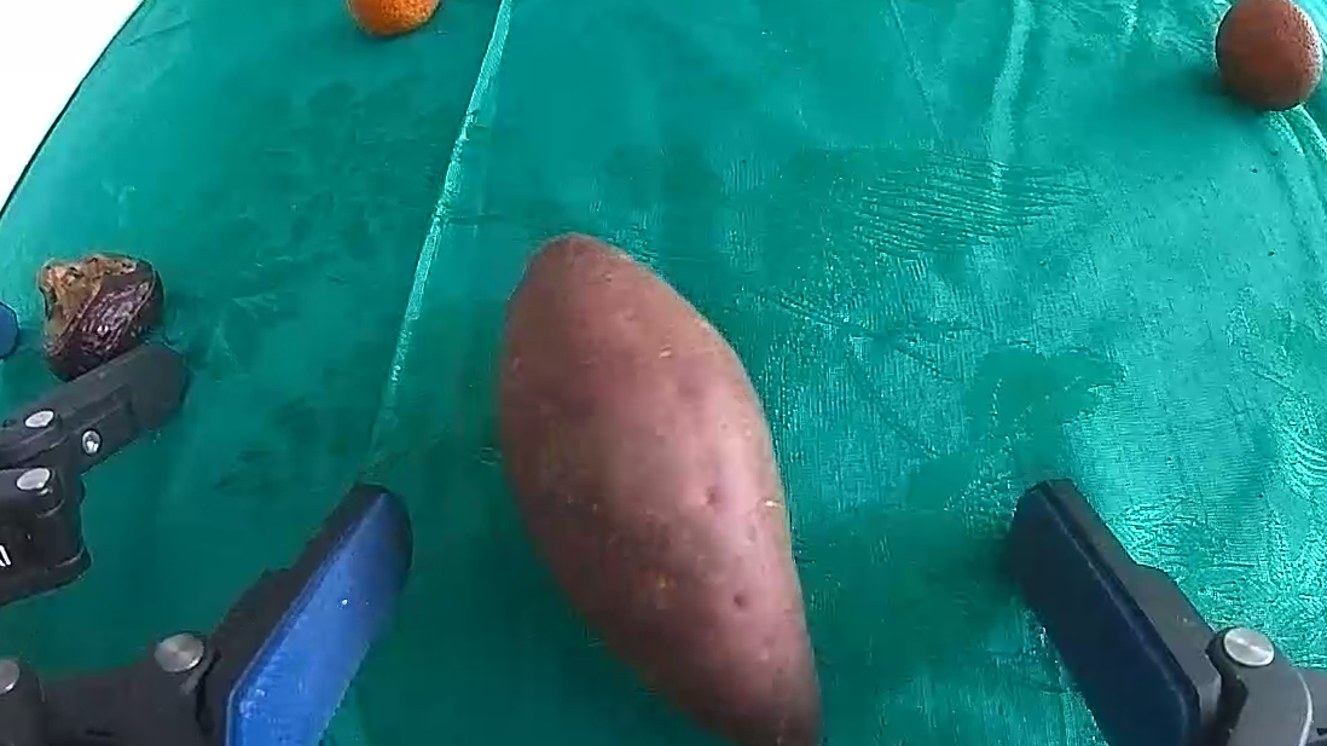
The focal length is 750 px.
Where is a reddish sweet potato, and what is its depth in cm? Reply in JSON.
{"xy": [652, 484], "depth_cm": 9.2}
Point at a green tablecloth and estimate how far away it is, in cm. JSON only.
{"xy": [998, 200], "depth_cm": 15.4}
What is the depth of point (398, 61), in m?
0.22
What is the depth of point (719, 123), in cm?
17.8
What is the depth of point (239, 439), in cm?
14.1
